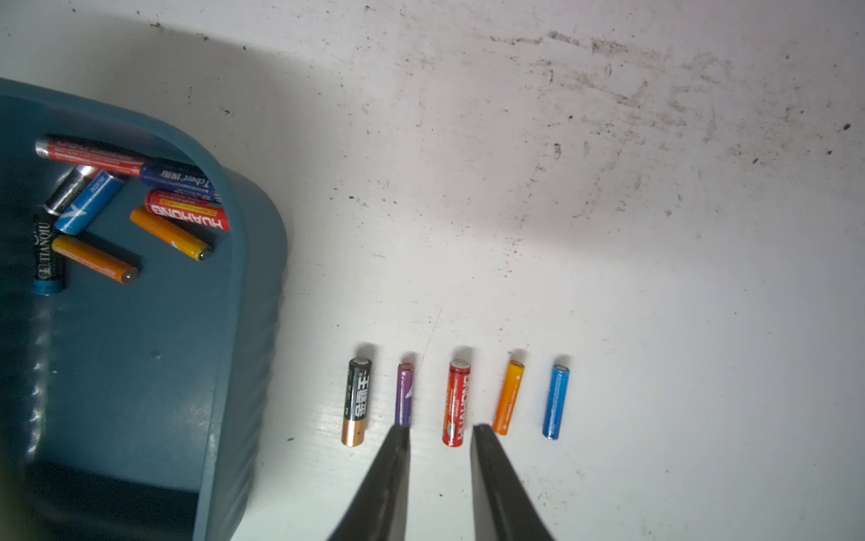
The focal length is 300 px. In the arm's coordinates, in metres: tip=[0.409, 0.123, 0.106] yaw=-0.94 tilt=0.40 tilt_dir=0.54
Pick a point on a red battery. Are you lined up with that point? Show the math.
Red battery: pixel (456, 402)
Where the gripper would land: (429, 344)
Offset right in the image ≈ 0.015 m
Offset up in the image ≈ -0.030 m
Image right, in the arm's axes = (cos(yaw), sin(yaw)) = (cos(-0.94), sin(-0.94)) = (0.590, -0.808)
Image up, in the arm's axes = (-sin(yaw), cos(yaw)) = (0.808, 0.590)
Move = offset right × image right + offset up × image up = 0.015 × (0.590, -0.808) + (-0.030) × (0.808, 0.590) = (-0.015, -0.030) m
Goal = tip + move = (0.409, 0.123) + (-0.015, -0.030) = (0.394, 0.093) m
Length of the move = √((-0.015)² + (-0.030)²) = 0.034 m
Lined up (within 0.02 m)? 0.034 ≥ 0.02, so no
